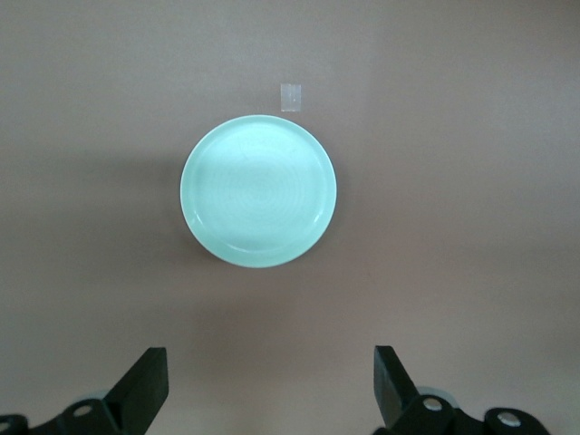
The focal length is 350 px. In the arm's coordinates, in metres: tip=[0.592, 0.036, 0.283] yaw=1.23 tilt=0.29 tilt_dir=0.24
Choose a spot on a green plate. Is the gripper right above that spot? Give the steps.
Green plate: at (258, 180)
Spot straight below the gripper: (245, 198)
Error right in the picture ≈ 0.017 m
Error up in the picture ≈ 0.020 m
Picture right, in the arm's axes = (cos(yaw), sin(yaw)) = (cos(1.23), sin(1.23)) = (0.334, 0.942)
Picture up, in the arm's axes = (-sin(yaw), cos(yaw)) = (-0.942, 0.334)
Move = error right · picture right + error up · picture up = 0.017 · (0.334, 0.942) + 0.020 · (-0.942, 0.334) = (-0.013, 0.023) m
Target = tip + move = (0.592, 0.036) + (-0.013, 0.023) = (0.579, 0.059) m
Distance to move = √((-0.013)² + 0.023²) = 0.026 m
Lined up (within 0.02 m)? 0.026 ≥ 0.02, so no
